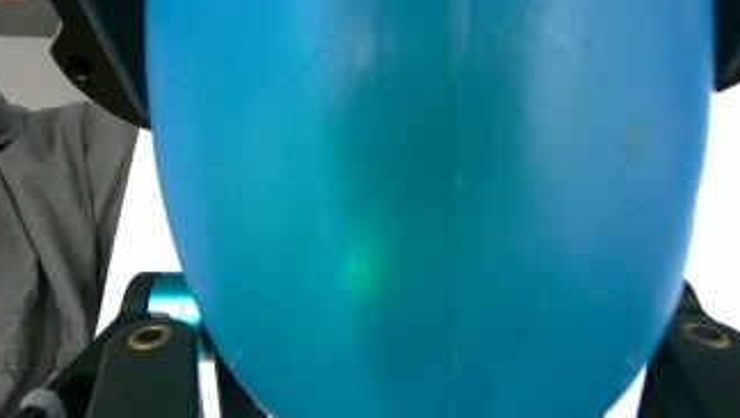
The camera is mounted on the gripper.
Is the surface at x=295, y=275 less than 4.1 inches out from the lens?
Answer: yes
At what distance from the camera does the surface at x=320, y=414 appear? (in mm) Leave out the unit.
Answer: 59
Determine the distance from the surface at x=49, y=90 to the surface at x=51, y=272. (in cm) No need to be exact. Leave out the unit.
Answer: 105
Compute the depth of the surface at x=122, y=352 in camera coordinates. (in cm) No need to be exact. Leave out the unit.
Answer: 7
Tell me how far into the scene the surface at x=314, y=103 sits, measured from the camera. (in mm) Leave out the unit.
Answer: 47
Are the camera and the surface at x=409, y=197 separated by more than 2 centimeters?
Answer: yes
